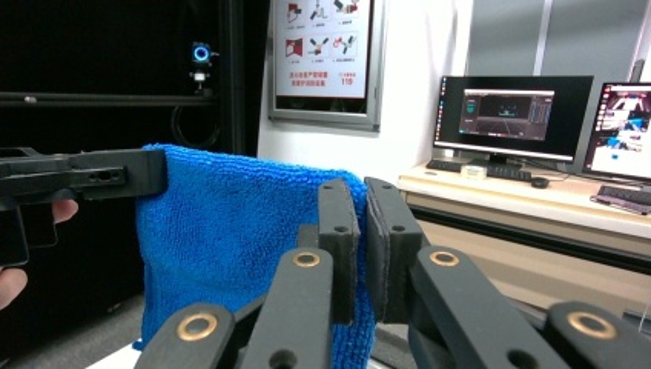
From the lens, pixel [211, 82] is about 5 ft away.
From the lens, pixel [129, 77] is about 4 ft away.
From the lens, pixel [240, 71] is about 5 ft away.
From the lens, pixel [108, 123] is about 4 ft away.
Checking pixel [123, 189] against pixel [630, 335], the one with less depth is pixel [630, 335].
